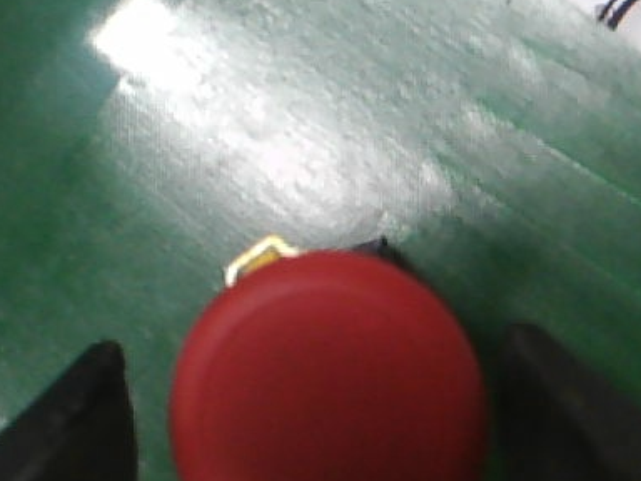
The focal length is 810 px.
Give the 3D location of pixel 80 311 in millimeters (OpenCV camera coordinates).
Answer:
(-51, 15, 177)

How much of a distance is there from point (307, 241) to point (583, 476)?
0.301 ft

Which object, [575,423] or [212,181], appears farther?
[212,181]

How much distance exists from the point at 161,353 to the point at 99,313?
0.016 meters

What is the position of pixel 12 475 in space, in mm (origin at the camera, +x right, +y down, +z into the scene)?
(-30, 23, 82)

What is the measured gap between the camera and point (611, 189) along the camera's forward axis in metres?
0.165

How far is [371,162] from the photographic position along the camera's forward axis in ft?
0.556

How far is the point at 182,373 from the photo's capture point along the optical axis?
0.108 m

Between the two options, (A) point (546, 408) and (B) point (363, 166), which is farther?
(B) point (363, 166)

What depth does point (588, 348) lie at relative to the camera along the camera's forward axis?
0.166m

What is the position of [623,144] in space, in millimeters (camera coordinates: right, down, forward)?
(61, -19, 165)

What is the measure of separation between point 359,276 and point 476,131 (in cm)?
7.2

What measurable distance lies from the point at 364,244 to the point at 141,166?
2.00 inches

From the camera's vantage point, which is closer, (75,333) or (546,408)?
(546,408)

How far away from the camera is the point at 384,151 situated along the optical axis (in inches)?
6.65

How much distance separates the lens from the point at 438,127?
6.63 inches

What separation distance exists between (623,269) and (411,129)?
0.051 meters

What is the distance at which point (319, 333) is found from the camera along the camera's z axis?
0.105 metres

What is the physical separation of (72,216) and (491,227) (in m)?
0.089

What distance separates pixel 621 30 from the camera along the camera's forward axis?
0.230 m

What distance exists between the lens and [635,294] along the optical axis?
16.5cm
